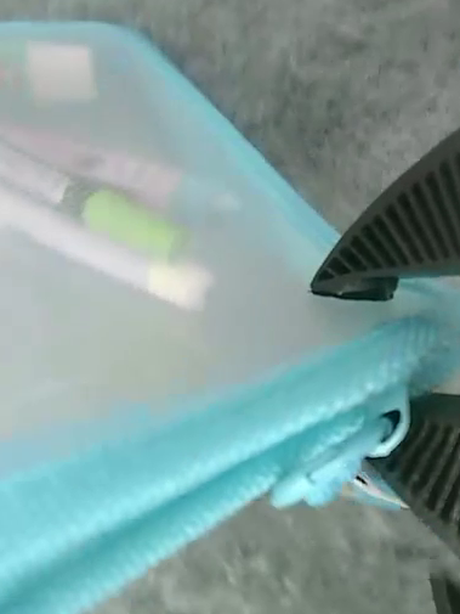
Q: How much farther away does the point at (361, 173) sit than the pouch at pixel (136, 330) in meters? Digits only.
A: 0.050
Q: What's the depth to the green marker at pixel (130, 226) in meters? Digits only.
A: 0.182
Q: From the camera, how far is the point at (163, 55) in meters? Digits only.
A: 0.227
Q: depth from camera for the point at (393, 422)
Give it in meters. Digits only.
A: 0.099
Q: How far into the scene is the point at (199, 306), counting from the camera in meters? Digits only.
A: 0.171
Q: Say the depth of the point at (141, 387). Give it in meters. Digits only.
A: 0.161
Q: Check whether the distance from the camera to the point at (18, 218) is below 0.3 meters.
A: yes
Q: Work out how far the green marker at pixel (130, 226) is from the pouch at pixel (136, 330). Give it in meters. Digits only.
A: 0.037
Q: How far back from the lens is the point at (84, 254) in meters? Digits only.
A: 0.180
